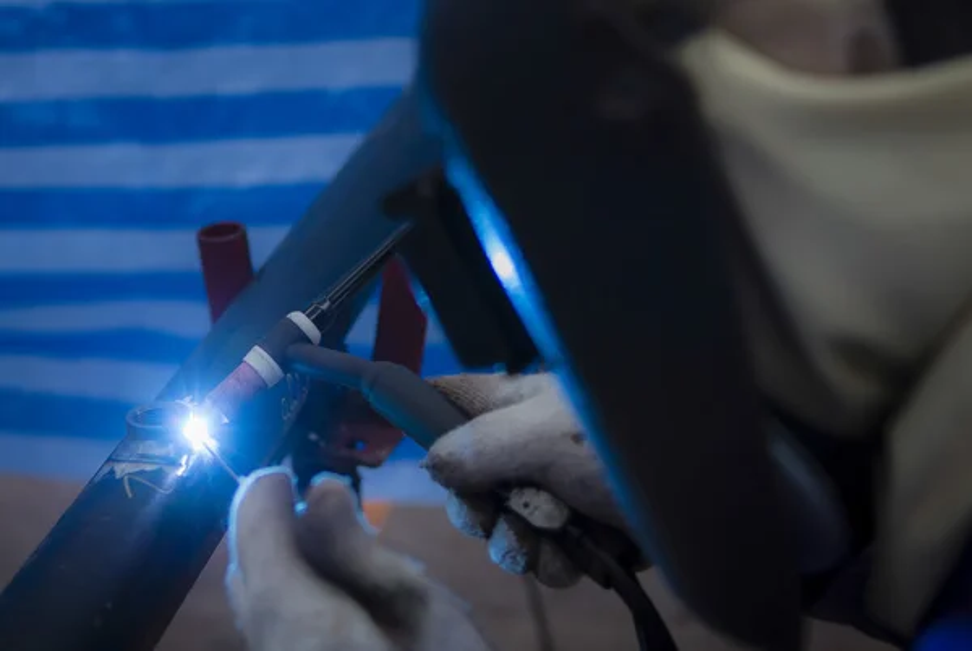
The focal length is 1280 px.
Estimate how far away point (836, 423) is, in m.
0.474
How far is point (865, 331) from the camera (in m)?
0.449
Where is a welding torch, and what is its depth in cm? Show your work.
Location: (295, 332)
Edges: (211, 413), (409, 227)
Size in the image = √((409 - 211)² + (413 - 227)²) = 272 px
Real size ≈ 13.6 cm
Distance from the camera = focal length · real size / size in the image = 1280 · 13.6 / 272 = 64.0 cm
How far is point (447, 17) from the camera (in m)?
0.423
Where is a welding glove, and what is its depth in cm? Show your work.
Location: (525, 462)
Edges: (464, 374), (579, 577)
Size in the image = √((579 - 464)² + (577 - 374)²) = 233 px
Real size ≈ 10.1 cm
Distance from the camera = focal length · real size / size in the image = 1280 · 10.1 / 233 = 55.5 cm
